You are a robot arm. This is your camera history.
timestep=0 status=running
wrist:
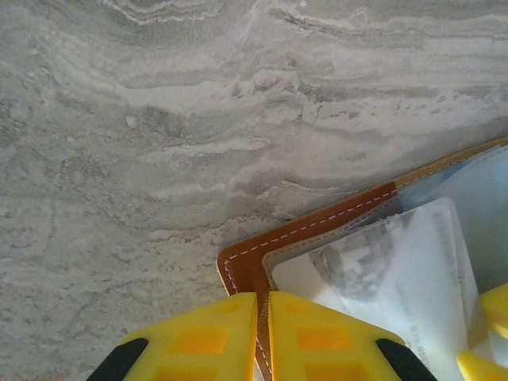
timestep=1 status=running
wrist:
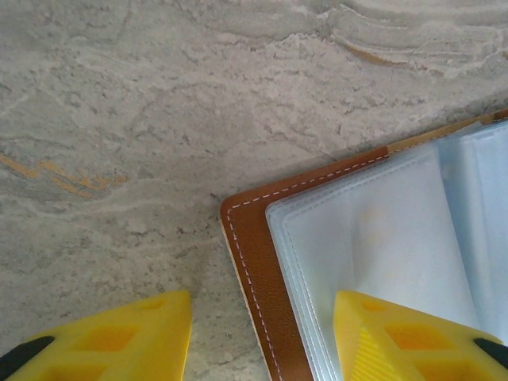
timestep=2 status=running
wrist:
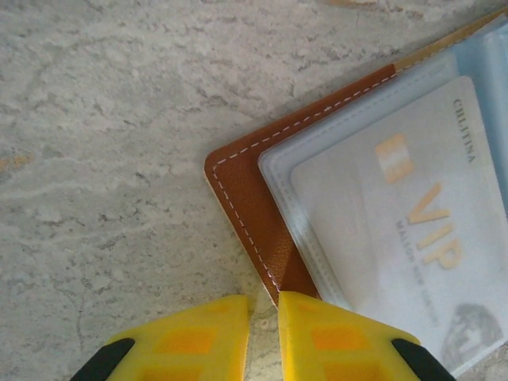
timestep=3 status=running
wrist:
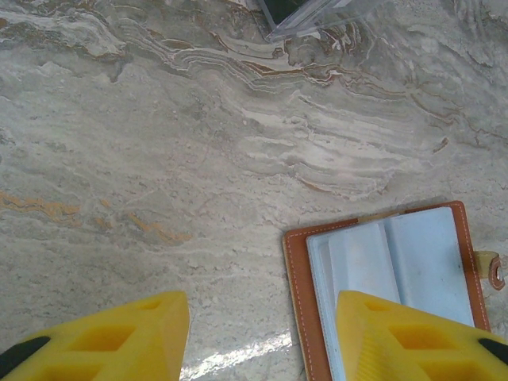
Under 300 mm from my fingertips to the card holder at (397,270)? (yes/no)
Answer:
Yes.
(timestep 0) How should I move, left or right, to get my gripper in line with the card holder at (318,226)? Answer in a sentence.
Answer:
The card holder at (318,226) is positioned to the gripper's right.
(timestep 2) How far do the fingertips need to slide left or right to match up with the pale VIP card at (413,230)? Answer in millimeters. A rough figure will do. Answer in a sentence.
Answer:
The lateral offset of the pale VIP card at (413,230) from the gripper fingertips is 42 mm right.
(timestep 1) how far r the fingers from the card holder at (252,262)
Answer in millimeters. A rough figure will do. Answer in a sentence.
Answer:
The distance from the fingertips to the card holder at (252,262) is 14 mm.
